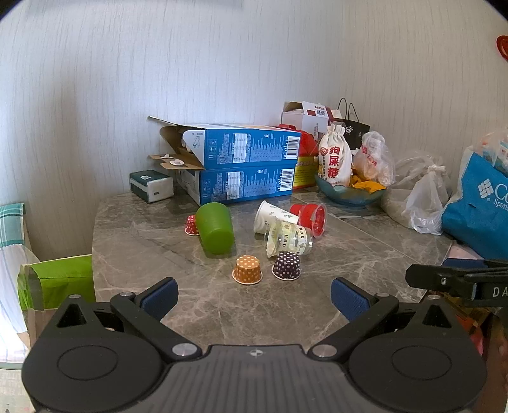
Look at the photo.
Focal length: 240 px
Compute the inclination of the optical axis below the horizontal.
Approximately 23 deg.
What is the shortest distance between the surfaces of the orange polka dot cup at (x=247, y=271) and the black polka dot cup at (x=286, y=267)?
Approximately 0.025 m.
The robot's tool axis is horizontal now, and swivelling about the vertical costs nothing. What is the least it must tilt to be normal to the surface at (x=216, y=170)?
Approximately 7 deg.
